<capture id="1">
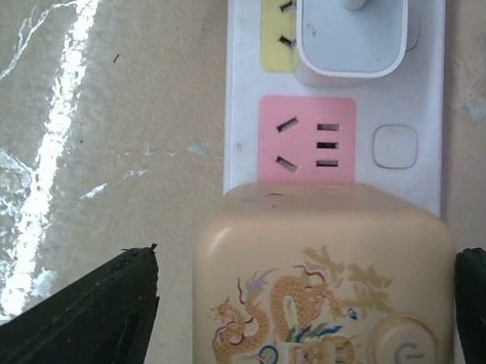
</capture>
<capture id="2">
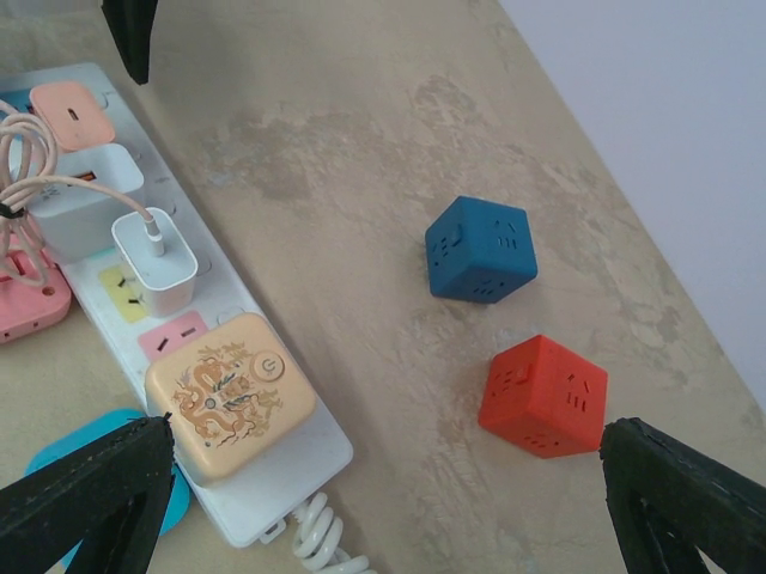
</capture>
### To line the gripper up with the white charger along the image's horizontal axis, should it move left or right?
Left.

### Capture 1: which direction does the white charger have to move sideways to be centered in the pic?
Left.

